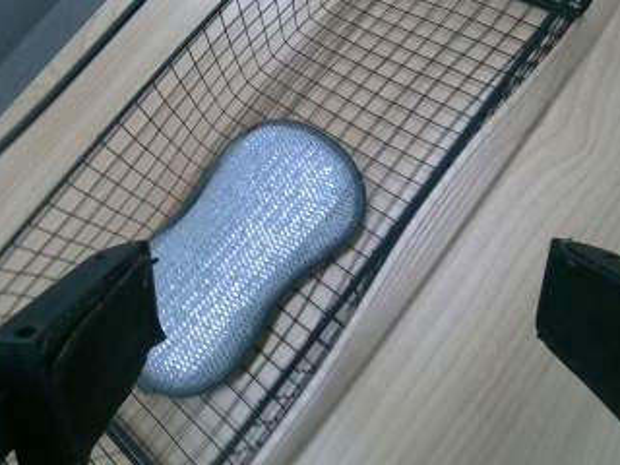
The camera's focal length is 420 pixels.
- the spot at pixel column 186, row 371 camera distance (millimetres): 217
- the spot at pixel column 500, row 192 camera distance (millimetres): 235
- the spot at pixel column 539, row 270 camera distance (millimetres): 219
